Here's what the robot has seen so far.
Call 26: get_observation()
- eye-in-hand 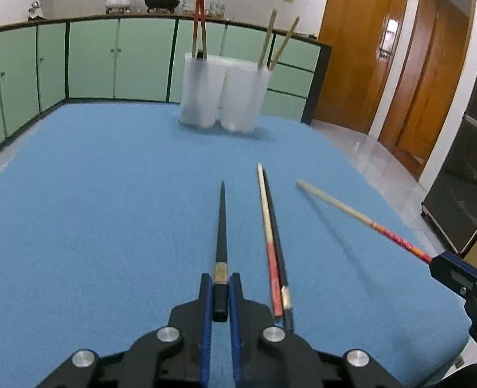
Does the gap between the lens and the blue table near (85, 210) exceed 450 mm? No.
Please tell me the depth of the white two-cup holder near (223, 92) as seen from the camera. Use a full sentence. The distance from the camera to the white two-cup holder near (223, 92) is 451 mm.
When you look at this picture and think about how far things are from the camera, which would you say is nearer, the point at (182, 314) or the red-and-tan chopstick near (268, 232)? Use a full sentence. Between the point at (182, 314) and the red-and-tan chopstick near (268, 232), the one closer to the camera is the point at (182, 314).
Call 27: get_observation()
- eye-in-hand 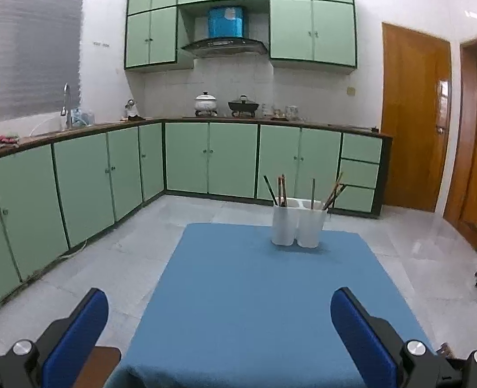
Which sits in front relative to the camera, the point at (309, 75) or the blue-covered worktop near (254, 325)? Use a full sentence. In this photo, of the point at (309, 75) and the blue-covered worktop near (254, 325), the one closer to the camera is the blue-covered worktop near (254, 325).
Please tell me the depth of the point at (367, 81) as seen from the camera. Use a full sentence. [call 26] From the lens, the point at (367, 81) is about 2502 mm away.
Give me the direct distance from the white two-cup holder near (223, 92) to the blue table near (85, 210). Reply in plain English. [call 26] Straight-line distance, the white two-cup holder near (223, 92) to the blue table near (85, 210): 310 mm.
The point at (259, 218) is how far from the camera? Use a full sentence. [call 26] The camera's distance to the point at (259, 218) comes out to 288 mm.
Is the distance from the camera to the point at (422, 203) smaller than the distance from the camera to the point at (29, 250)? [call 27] No.
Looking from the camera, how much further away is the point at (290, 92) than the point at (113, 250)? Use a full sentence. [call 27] The depth gap between the point at (113, 250) and the farther point at (290, 92) is 1054 mm.
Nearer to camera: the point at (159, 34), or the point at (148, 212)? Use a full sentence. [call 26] Of the point at (159, 34) and the point at (148, 212), the one in front from the camera's view is the point at (148, 212).
